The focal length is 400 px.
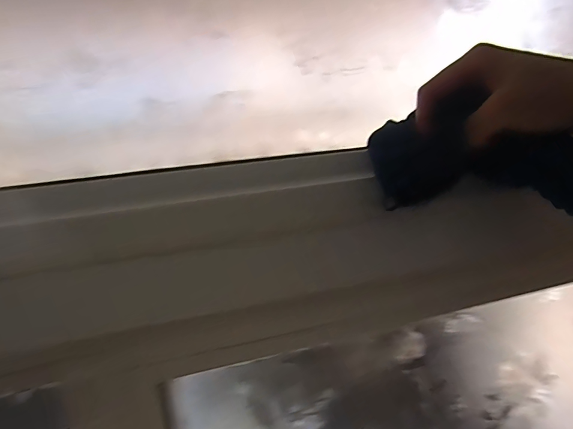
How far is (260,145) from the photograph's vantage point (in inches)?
13.63

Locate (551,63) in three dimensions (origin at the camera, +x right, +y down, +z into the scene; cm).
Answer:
(17.8, -10.1, 26.8)

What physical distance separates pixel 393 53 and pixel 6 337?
38.6cm

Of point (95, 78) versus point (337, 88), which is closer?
point (95, 78)

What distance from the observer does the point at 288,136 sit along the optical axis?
13.81 inches

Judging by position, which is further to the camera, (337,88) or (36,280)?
(337,88)

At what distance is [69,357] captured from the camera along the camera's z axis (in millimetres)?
269

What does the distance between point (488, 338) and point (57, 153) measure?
403 mm

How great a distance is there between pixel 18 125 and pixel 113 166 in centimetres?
7.6

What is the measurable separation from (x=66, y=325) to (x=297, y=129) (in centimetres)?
23.1

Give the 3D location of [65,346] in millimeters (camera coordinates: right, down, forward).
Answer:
(-146, 88, 268)

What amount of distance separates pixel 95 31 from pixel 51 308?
0.694ft

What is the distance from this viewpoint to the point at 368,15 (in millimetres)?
382

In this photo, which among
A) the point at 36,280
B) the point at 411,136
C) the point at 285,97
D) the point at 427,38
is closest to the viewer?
the point at 36,280

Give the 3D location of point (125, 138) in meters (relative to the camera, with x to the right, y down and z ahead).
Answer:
(-0.128, -0.061, 0.321)

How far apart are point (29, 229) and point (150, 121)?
123 millimetres

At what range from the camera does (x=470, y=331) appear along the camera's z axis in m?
0.37

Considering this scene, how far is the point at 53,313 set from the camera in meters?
0.26

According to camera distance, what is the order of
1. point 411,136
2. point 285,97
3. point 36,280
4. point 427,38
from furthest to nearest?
point 427,38 → point 285,97 → point 411,136 → point 36,280

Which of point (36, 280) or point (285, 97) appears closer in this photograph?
point (36, 280)

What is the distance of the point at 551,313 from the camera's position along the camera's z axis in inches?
15.68

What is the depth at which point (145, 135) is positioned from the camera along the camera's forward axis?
324 millimetres

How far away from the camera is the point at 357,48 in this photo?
379 mm
